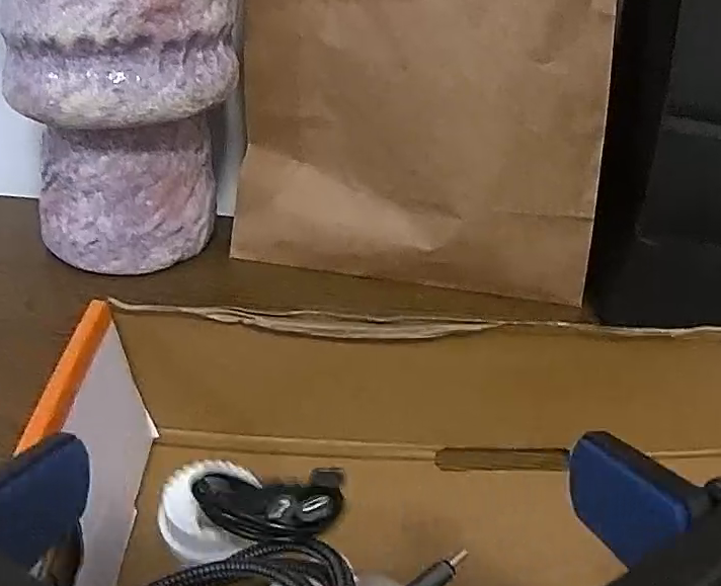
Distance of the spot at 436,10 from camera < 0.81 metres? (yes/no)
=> Yes
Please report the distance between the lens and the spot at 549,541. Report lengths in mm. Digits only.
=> 276
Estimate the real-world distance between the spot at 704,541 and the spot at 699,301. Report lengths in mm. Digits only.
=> 335
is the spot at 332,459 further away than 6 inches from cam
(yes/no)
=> Yes
